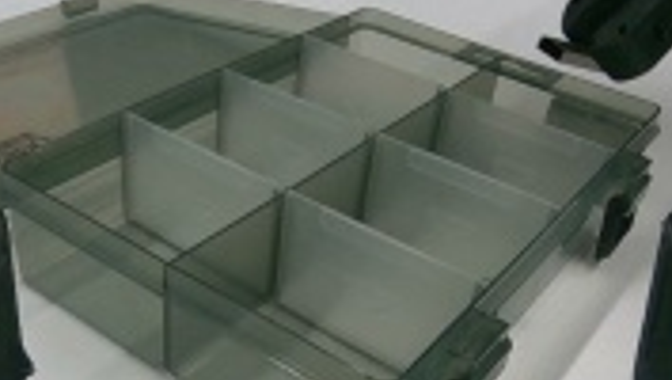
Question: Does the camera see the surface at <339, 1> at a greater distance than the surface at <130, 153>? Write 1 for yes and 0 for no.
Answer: 1

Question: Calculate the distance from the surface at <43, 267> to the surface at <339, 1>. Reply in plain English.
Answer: Somewhere around 30.0cm.

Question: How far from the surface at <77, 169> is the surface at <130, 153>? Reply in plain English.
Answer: It's about 1.9cm.

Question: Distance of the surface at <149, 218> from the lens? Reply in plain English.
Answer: 26.9cm or so.

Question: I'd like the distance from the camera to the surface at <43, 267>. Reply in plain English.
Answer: 23.5cm from the camera.

